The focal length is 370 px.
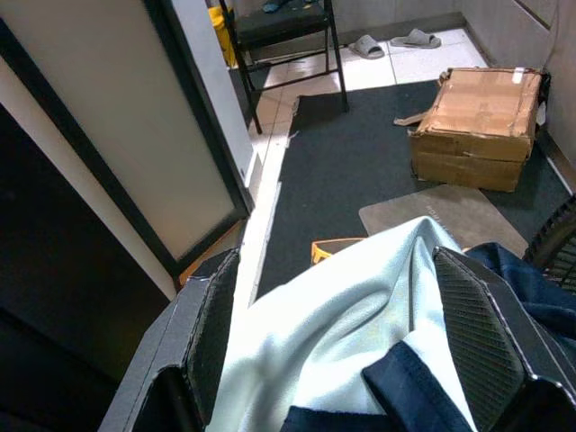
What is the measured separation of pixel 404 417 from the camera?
0.16 metres

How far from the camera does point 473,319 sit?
0.09 metres

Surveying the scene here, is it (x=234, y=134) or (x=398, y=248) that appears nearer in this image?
(x=398, y=248)

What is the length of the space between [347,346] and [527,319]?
0.13 m

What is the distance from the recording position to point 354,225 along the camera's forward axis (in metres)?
1.08

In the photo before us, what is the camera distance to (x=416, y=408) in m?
0.16

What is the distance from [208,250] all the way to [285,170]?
41.1 cm

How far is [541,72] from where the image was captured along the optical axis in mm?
1057

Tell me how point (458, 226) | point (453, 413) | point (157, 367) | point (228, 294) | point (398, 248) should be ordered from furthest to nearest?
point (458, 226), point (398, 248), point (453, 413), point (228, 294), point (157, 367)

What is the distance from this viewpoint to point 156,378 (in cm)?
6.4

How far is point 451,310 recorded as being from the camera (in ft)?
0.32

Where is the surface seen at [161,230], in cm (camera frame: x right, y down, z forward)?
(-34.7, 3.3, 97.2)

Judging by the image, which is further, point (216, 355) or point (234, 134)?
point (234, 134)

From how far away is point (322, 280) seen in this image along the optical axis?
0.672 ft

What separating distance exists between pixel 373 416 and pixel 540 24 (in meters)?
1.31

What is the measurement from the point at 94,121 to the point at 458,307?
851mm

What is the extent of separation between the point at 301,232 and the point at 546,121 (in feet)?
2.63

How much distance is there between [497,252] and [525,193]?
99.1 centimetres

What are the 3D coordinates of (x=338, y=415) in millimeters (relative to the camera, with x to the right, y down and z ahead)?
(23, 98, 183)

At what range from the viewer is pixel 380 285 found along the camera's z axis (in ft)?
0.64

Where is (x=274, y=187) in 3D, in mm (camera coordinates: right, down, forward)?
(-62, -107, 1277)

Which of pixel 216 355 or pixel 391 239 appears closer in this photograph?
pixel 216 355

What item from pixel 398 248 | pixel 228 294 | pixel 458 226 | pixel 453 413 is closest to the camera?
pixel 228 294
